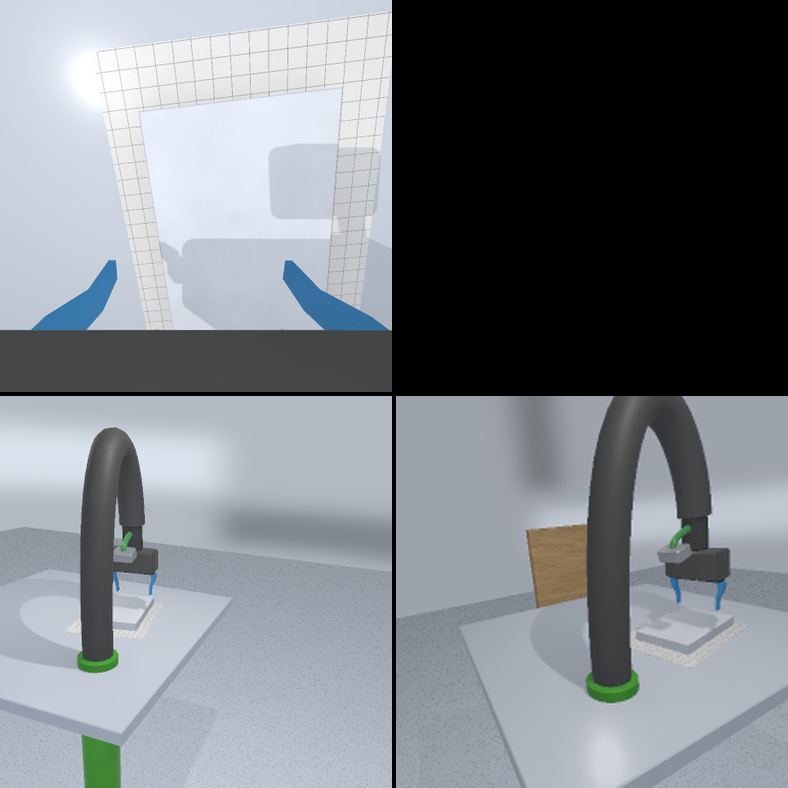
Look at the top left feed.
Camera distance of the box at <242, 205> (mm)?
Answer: 180 millimeters.
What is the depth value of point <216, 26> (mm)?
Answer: 164 millimeters.
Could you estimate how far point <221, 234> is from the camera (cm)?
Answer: 18.7 centimeters.
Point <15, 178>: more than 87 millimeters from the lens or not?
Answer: Yes.
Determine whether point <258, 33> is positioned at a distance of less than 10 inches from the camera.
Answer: Yes.
